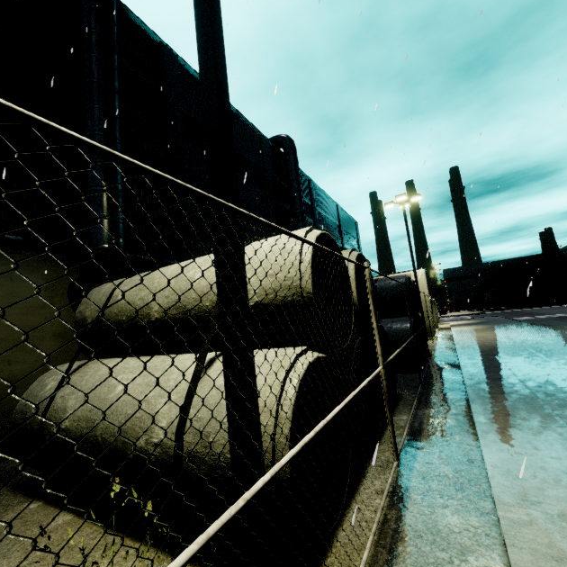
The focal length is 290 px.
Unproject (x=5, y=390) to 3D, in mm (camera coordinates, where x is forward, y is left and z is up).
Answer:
(6657, 6434, -2472)

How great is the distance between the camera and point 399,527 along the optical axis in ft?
10.2

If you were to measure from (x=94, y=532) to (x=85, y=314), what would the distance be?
3.92m

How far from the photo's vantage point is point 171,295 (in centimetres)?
481

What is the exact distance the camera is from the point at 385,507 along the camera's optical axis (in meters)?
3.46

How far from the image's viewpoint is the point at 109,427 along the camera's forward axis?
12.3 ft

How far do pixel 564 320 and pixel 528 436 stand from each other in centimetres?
2659

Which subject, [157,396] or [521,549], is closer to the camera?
[521,549]

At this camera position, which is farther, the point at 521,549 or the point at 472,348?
the point at 472,348

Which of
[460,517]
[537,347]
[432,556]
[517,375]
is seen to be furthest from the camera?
[537,347]

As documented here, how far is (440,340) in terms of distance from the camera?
18514 mm

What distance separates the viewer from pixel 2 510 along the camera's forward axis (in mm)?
4285

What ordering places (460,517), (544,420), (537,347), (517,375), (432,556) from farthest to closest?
1. (537,347)
2. (517,375)
3. (544,420)
4. (460,517)
5. (432,556)

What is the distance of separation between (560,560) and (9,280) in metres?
10.4

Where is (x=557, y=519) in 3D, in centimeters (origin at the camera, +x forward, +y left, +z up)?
(278, -263, -227)

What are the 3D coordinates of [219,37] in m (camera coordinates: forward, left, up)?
(2.54, 0.57, 2.18)

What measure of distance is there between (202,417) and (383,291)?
10.2 m

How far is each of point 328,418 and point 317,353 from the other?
1.20 m

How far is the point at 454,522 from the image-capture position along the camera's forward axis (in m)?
3.12

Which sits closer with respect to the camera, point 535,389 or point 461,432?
point 461,432

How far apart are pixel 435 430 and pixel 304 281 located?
13.6 ft

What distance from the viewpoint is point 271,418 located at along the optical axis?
2.70 m

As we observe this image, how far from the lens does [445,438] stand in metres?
5.04
